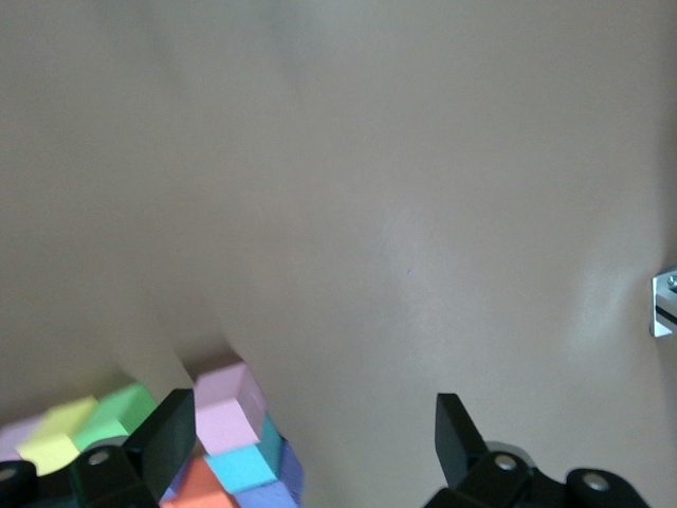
**How far are the pincers' tips from the green block at pixel 123,410? Answer in cm. Digits only.**
37.9

